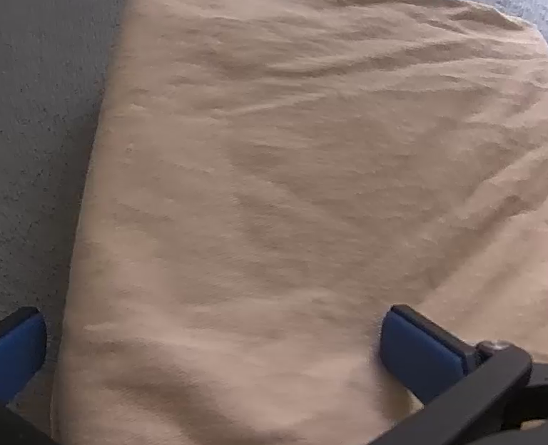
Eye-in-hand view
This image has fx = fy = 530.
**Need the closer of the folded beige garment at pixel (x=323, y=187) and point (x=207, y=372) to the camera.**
point (x=207, y=372)

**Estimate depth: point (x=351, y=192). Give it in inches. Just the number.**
7.1

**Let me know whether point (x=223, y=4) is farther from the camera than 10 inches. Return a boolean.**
False

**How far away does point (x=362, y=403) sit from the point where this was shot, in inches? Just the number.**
5.5

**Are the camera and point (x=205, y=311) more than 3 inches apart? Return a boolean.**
True

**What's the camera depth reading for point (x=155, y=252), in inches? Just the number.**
5.9

